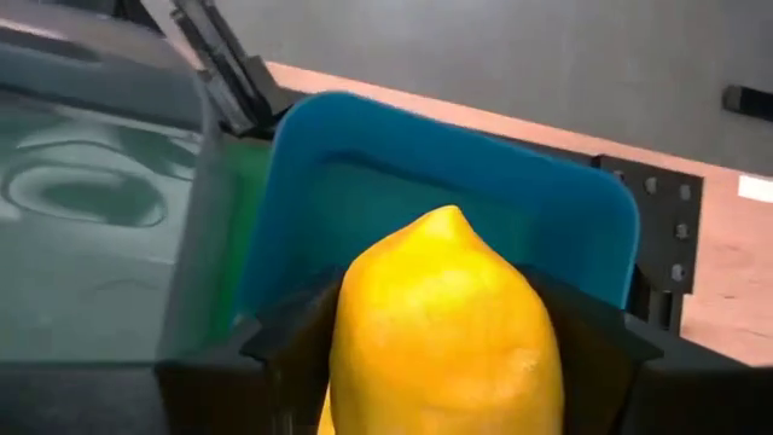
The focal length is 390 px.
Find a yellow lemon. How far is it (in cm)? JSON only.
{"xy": [447, 326], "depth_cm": 7.2}
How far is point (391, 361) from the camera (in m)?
0.072
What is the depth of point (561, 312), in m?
0.077
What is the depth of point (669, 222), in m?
0.214
